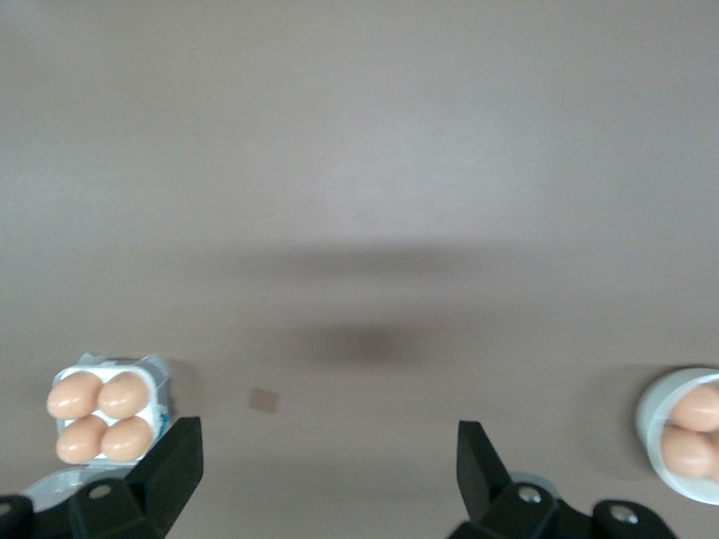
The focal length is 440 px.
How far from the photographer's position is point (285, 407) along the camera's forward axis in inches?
17.41

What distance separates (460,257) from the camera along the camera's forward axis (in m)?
0.41

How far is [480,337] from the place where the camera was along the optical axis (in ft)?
1.37

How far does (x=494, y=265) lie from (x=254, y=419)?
28.6cm

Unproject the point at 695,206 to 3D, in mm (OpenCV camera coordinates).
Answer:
(299, -59, 386)

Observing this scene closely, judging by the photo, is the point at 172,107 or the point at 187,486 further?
the point at 172,107

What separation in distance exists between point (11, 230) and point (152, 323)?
17.2 centimetres

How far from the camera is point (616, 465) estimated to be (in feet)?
1.39

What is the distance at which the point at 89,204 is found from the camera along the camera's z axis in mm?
429

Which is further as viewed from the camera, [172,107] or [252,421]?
[252,421]

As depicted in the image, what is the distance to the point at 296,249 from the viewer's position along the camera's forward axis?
419mm

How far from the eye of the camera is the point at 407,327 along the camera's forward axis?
1.382 ft

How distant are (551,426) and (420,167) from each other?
28.1 centimetres

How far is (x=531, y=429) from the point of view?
0.43 metres

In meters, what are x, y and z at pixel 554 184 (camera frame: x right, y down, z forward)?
(0.174, -0.079, 0.393)

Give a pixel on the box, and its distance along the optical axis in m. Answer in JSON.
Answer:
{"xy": [157, 386], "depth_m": 0.423}

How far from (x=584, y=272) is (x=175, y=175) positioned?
39.8 centimetres
